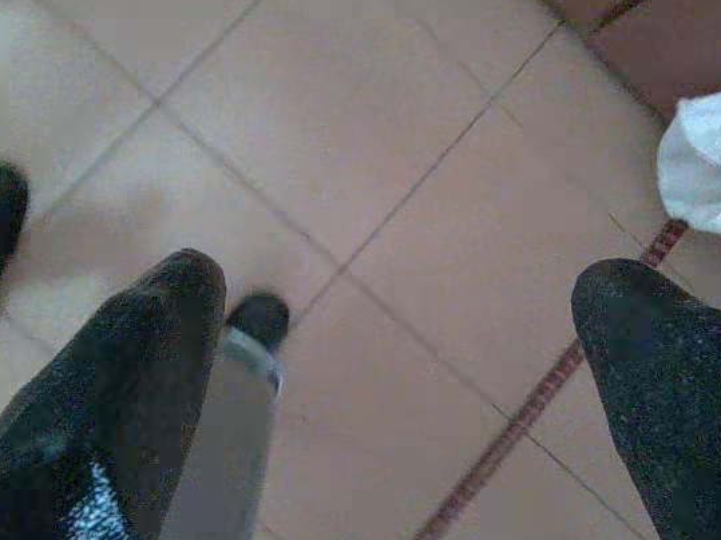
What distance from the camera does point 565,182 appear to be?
69.5 centimetres

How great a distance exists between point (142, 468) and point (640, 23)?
687 millimetres

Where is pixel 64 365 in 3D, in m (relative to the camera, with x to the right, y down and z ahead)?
(-0.035, 0.011, 0.063)

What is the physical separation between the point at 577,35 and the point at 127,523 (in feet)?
2.55

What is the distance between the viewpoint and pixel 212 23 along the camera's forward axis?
615 millimetres

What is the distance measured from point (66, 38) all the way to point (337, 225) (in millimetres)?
374

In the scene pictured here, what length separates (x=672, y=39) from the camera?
57.5cm

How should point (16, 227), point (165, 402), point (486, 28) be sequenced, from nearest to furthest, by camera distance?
point (165, 402)
point (16, 227)
point (486, 28)

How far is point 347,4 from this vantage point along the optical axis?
2.105 ft

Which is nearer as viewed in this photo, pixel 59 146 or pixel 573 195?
pixel 59 146

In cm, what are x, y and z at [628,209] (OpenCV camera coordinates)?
(35.4, -8.1, 71.0)

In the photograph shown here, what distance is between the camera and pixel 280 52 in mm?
631

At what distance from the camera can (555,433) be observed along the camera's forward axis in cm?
71.9

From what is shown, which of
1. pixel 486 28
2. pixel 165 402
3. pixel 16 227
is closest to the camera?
pixel 165 402

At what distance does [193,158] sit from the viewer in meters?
0.62

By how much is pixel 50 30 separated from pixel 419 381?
1.971 feet

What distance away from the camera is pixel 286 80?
63.3 cm

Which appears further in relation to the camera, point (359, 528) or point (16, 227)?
point (359, 528)

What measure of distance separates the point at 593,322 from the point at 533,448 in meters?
0.69

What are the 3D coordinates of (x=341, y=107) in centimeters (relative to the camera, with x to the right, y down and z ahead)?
(-2.2, -19.8, 64.6)

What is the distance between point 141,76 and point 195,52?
6.9 centimetres

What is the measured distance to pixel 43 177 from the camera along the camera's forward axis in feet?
1.96

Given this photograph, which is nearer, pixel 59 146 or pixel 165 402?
pixel 165 402
